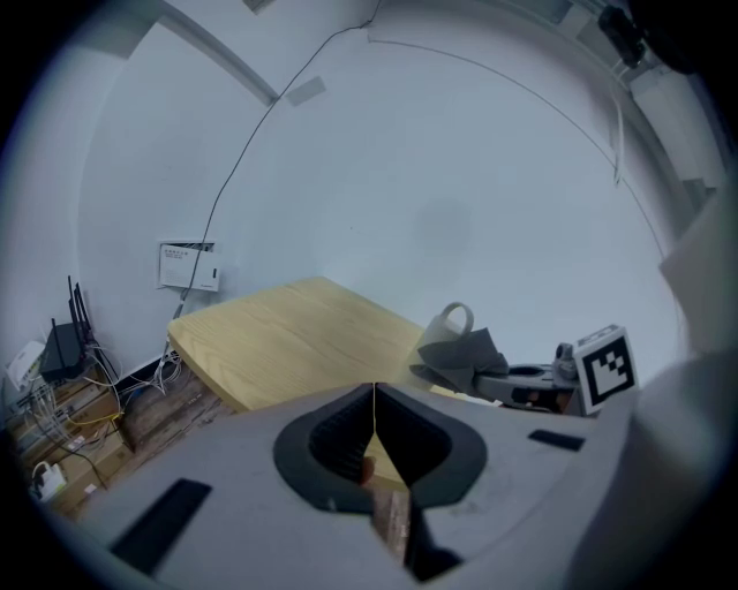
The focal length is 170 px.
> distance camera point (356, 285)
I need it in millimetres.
Close to 744 millimetres.
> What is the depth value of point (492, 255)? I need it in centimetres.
60.9 centimetres from the camera.
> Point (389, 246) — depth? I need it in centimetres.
Roughly 68.3 centimetres.
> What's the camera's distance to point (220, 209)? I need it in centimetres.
Looks like 66.7 centimetres.
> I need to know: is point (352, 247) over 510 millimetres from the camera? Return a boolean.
True
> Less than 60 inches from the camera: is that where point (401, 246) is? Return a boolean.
True
